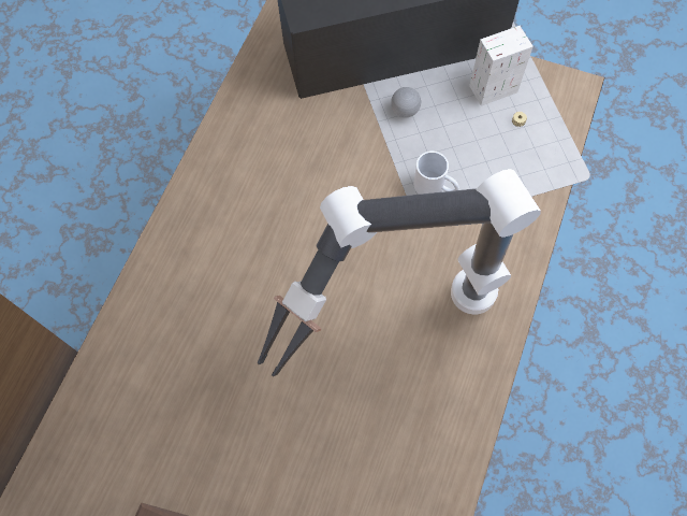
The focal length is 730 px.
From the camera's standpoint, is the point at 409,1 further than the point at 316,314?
Yes

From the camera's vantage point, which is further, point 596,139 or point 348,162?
point 596,139

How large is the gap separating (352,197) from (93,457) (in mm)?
737

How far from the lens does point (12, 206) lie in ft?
7.881

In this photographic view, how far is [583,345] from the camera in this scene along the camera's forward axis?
218.7 cm

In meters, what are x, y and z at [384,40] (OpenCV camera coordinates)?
(0.092, -0.484, 1.624)

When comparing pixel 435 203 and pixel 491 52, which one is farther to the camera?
pixel 491 52

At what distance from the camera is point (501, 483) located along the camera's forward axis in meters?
2.040

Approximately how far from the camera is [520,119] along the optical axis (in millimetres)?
1686

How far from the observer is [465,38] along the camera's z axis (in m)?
1.692

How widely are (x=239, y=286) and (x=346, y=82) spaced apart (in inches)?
21.81

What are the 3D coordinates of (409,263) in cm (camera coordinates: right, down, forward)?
(14.3, 1.3, 157.5)

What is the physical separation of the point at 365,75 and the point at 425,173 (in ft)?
0.931

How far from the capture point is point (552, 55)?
2596 millimetres

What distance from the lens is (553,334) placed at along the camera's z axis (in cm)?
220.1

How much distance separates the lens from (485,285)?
1.370 metres

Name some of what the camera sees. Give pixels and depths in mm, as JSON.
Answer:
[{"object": "box", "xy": [500, 65], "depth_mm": 1594}, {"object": "ball", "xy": [406, 102], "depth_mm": 1656}, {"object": "mug", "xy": [433, 169], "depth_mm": 1644}]

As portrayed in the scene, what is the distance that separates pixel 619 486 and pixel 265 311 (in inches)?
46.37
